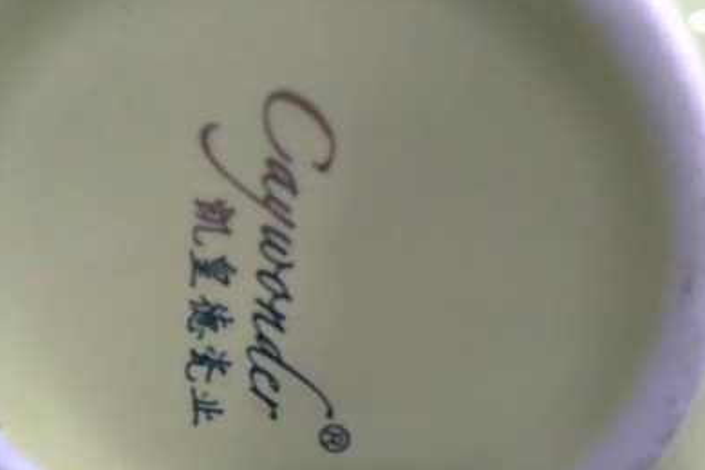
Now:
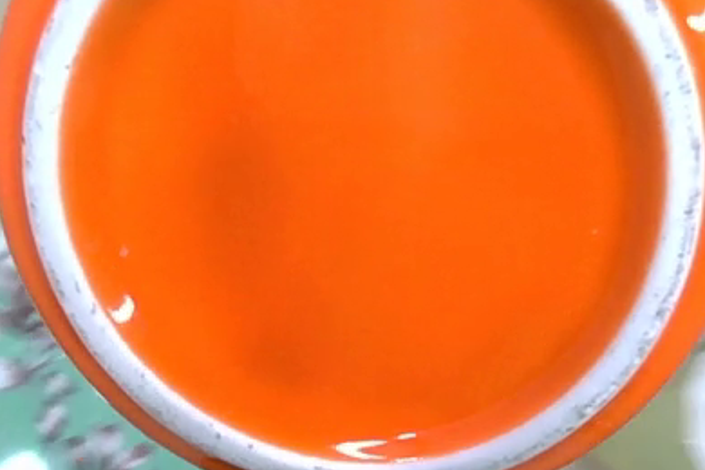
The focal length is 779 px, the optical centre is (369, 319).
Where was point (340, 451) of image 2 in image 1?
moved
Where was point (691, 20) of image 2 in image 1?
moved
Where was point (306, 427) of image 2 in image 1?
moved
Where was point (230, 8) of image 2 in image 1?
out of view
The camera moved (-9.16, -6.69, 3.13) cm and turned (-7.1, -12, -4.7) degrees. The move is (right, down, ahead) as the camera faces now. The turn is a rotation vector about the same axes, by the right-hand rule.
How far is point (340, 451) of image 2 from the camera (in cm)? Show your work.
In image 1: it moved, so can't triangulate
Depth by eye ≈ 9.5 cm
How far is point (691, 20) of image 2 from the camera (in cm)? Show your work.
In image 1: it moved, so can't triangulate
Depth by eye ≈ 8.5 cm
